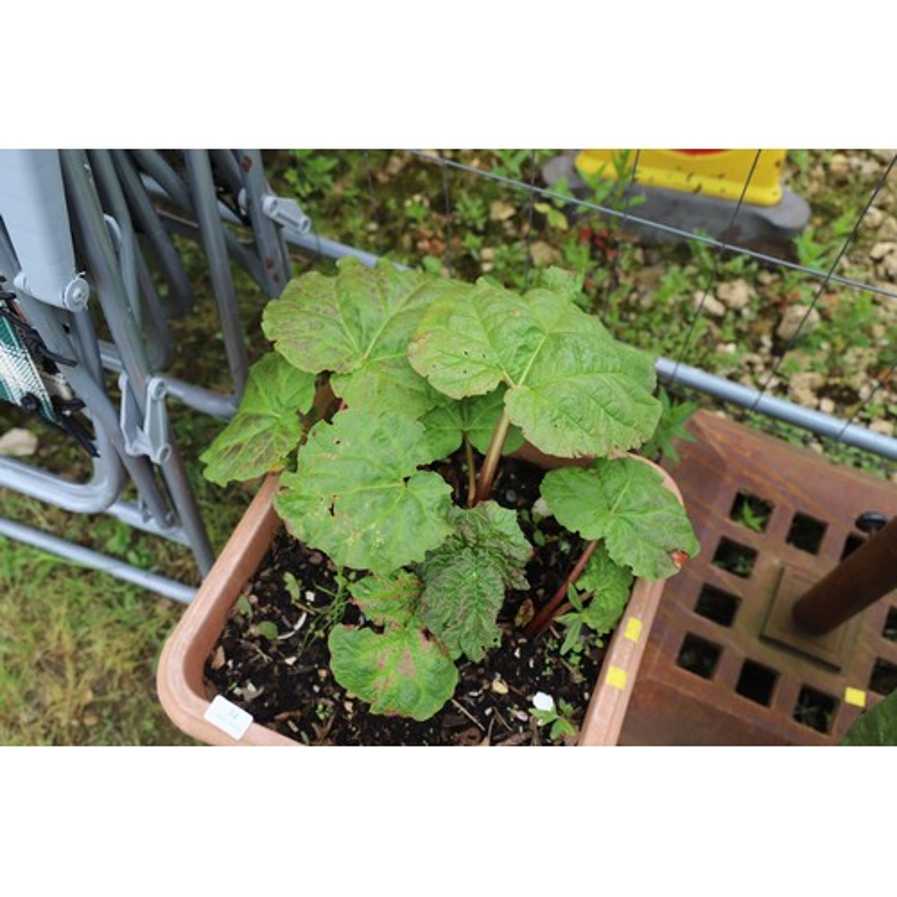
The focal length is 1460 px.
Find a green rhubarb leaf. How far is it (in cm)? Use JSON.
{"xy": [540, 366], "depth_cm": 113.3}
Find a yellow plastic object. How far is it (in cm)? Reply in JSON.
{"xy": [696, 171], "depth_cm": 176.4}
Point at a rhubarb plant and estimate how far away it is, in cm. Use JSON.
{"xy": [426, 417], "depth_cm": 120.7}
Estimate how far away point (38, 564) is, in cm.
162.0
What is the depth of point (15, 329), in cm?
116.6
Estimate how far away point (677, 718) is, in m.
1.421
